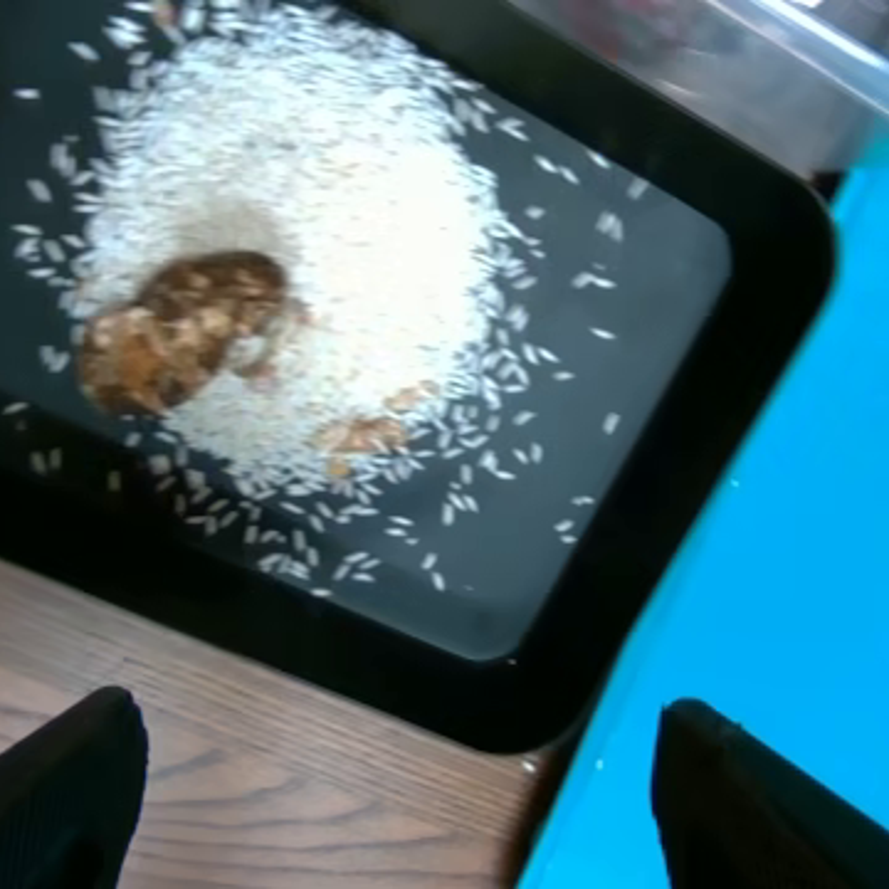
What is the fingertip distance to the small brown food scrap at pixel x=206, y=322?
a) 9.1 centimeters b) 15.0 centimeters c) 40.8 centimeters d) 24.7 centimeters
b
